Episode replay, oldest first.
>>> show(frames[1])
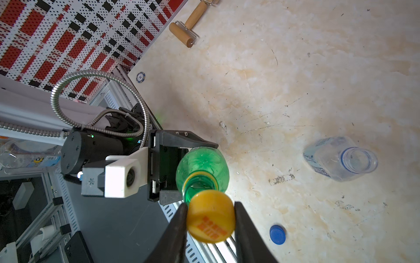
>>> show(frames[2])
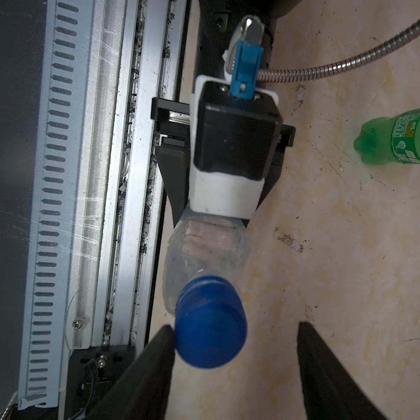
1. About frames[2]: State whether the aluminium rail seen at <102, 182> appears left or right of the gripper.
left
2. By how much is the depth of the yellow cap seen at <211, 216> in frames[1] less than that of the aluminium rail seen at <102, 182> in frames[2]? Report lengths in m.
0.19 m
